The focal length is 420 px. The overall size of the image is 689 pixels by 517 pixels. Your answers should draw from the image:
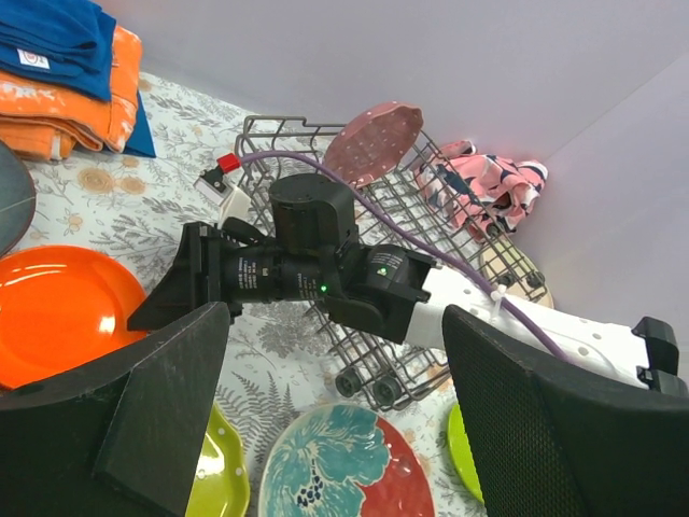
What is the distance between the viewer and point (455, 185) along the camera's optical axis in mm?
886

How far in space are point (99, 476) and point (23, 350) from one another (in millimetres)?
375

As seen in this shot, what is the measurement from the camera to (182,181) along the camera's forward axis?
57.3 centimetres

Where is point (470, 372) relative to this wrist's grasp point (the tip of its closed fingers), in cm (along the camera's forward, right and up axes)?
(-3.3, 3.9, -1.2)

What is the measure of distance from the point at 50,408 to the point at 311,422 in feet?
1.406

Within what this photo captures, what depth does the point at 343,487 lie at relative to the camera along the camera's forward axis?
0.454 m

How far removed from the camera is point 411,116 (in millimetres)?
666

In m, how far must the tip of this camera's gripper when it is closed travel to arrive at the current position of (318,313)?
0.429

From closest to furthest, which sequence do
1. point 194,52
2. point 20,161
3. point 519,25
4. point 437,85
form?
point 20,161 → point 194,52 → point 519,25 → point 437,85

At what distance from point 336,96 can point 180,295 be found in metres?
0.531

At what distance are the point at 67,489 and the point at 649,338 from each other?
392mm

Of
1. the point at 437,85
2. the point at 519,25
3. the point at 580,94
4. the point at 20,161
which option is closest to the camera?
the point at 20,161

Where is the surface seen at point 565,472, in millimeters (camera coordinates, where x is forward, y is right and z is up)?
(68, 37, -34)

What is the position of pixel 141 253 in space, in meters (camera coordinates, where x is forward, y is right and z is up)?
(0.484, -0.224, 0.010)

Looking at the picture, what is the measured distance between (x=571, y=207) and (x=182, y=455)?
1.024 meters

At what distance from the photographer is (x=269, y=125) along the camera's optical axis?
2.447 ft

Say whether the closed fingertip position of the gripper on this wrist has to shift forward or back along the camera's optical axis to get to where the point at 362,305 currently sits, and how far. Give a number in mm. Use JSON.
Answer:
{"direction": "forward", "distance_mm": 200}

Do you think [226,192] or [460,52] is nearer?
[226,192]

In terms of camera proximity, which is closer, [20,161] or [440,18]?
[20,161]

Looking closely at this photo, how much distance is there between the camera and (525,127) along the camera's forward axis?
36.11 inches

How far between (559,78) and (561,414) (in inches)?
36.79

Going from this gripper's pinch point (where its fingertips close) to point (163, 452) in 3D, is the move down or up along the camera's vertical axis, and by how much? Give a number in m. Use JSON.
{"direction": "down", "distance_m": 0.026}

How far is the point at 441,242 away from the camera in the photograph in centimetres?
83.7

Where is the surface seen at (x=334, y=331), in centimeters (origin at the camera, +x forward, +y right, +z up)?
(57.3, -0.2, -9.3)

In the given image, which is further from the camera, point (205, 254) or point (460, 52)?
point (460, 52)

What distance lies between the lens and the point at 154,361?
3.67 inches

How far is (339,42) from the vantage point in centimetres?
69.6
